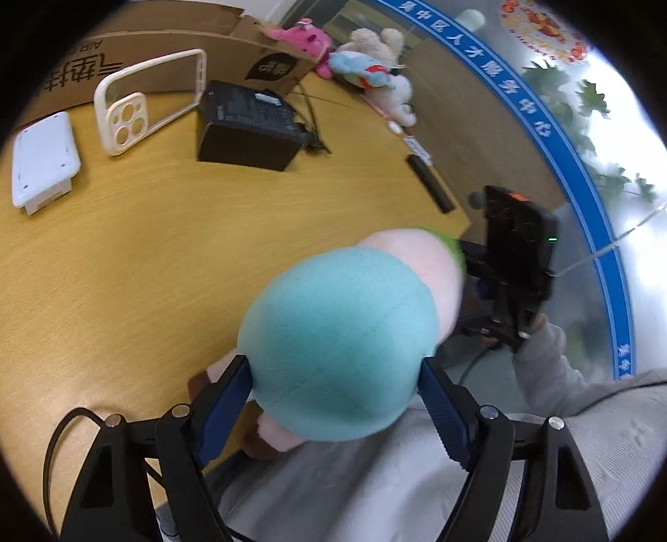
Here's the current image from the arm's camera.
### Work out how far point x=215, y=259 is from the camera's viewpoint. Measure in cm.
17.8

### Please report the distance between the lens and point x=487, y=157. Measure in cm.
61.7

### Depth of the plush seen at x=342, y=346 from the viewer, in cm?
9.5

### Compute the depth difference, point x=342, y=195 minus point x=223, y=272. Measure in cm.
14.2

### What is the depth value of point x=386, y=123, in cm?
64.5

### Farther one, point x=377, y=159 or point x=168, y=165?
point x=377, y=159

